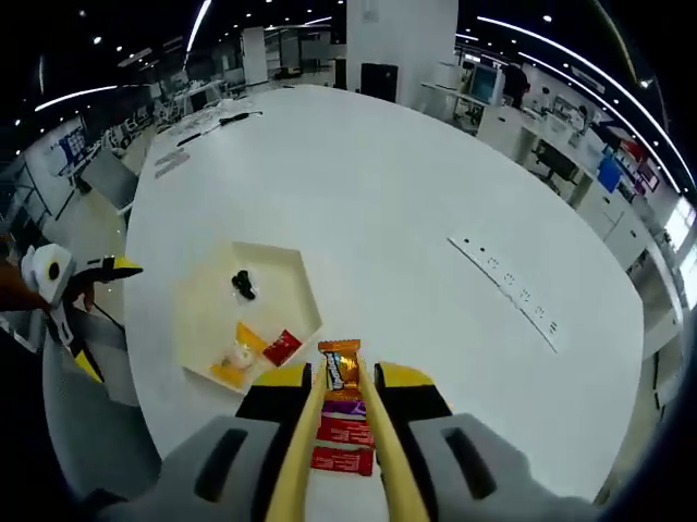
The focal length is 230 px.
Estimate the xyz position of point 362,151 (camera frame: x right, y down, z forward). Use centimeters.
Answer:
(4.5, -29.5, 55.6)

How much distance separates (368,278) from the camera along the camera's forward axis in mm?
322

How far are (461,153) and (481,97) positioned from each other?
5.766 ft

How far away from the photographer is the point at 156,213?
422 millimetres

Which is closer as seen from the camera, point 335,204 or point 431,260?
point 431,260

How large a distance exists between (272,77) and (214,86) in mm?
1878

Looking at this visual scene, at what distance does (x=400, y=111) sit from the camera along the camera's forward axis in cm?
84.2

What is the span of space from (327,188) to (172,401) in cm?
46.4

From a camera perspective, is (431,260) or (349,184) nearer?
(431,260)

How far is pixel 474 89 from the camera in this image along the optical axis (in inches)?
58.03

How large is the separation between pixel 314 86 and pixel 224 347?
169.6cm

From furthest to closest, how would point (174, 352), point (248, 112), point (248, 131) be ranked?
1. point (248, 112)
2. point (248, 131)
3. point (174, 352)

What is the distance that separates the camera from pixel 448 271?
0.331m

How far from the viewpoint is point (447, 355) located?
0.833 feet

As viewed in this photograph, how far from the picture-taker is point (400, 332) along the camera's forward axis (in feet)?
0.901

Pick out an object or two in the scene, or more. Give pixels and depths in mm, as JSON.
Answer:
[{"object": "purple wrapper", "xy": [345, 409], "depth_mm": 207}, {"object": "orange wrapped bar", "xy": [339, 365], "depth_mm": 118}]

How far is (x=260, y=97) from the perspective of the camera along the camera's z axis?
3.688ft

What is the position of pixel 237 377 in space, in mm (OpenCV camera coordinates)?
(-121, 130, 215)
